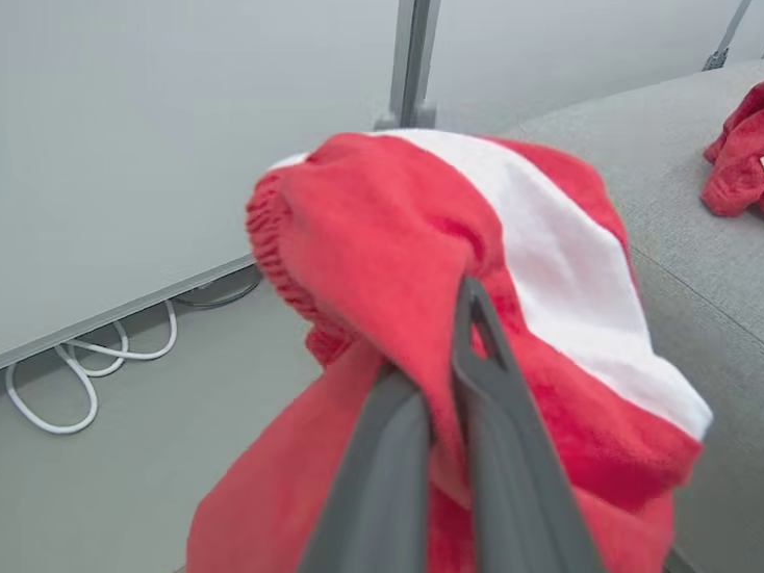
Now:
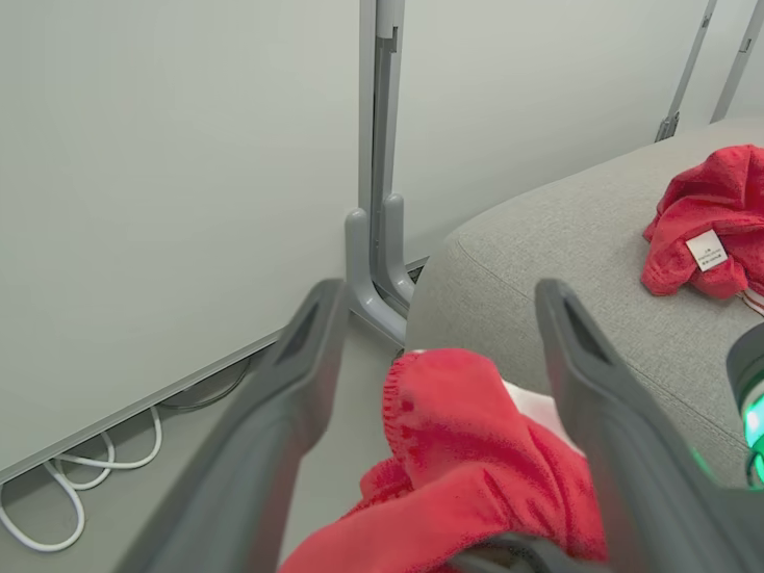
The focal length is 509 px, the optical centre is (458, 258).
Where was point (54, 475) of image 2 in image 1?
[66, 360]
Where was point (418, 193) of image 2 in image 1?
[453, 106]
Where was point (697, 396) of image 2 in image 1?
[758, 321]
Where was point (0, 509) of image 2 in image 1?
[11, 389]
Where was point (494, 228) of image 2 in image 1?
[541, 135]
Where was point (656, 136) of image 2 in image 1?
[704, 68]
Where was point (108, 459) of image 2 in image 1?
[122, 348]
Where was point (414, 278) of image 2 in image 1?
hidden
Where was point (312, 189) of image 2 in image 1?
[343, 84]
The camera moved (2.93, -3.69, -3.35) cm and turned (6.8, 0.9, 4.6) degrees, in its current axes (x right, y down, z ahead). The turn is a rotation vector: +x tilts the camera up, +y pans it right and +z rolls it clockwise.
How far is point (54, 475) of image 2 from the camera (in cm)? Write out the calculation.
Match in image 1: (66, 360)
Lens distortion: too large to triangulate
Depth by eye ≈ 62.1 cm
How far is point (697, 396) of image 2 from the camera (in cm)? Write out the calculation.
Match in image 1: (758, 321)
Lens distortion: small
Corrected for the turn = (758, 321) rotated by (-6.8, -0.9, -4.6) degrees = (759, 358)
Parallax in x = 759 − 697 = 62 px
Pixels from centre = 759 − 458 = 301 px
Depth = (focal length × move right − pixels from centre × move ahead) / parallax = (509 × 2.93 − 301 × (-3.35)) / 62 = (1491.37 − (-1008.35)) / 62 = 2499.72 / 62 = 40.3 cm
